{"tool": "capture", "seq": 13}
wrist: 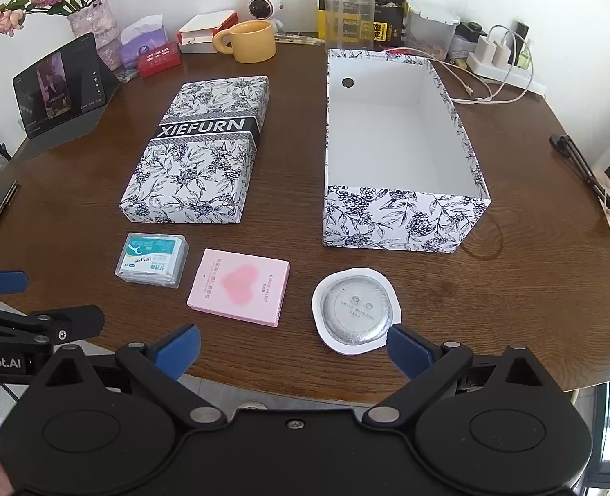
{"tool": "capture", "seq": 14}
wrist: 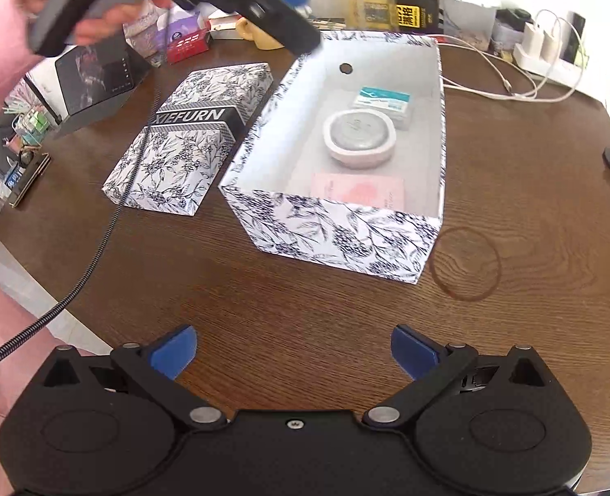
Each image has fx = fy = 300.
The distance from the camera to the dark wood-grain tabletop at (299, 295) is 10 inches.
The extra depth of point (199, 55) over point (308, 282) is 12 inches.
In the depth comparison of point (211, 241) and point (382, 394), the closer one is point (382, 394).
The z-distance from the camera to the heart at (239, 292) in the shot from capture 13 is 11 inches.
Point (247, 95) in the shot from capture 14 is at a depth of 15 inches.
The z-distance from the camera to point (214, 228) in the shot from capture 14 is 12 inches.
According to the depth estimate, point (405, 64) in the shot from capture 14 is 12 inches from the camera.
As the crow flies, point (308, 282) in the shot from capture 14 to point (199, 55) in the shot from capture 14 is 24 inches.
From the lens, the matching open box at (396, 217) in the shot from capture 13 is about 10 inches away.
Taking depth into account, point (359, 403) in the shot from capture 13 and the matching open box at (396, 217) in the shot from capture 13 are 7 inches apart.
